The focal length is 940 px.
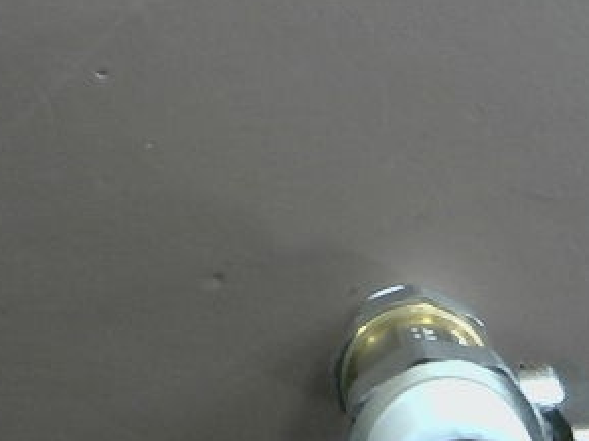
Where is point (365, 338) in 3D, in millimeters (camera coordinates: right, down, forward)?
(19, 31, 253)

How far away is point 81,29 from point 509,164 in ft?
0.405

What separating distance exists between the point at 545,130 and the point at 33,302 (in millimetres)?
150

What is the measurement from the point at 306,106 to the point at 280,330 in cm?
6.3

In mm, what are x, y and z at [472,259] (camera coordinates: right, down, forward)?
(50, 11, 264)

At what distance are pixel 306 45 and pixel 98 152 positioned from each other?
64 mm

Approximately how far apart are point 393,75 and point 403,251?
0.049 metres

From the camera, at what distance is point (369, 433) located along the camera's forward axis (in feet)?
0.590

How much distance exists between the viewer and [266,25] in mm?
255

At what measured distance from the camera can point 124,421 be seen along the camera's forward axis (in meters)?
0.271

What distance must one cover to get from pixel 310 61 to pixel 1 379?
0.403 ft

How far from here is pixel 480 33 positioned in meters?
0.255

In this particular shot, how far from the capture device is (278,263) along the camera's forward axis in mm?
265

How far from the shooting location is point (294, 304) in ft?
0.874

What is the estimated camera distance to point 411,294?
0.858 feet

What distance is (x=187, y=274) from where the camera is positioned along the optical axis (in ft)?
0.870

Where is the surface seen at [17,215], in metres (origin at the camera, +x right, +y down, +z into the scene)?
(-0.076, -0.002, 0.263)

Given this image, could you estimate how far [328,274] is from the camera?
265mm
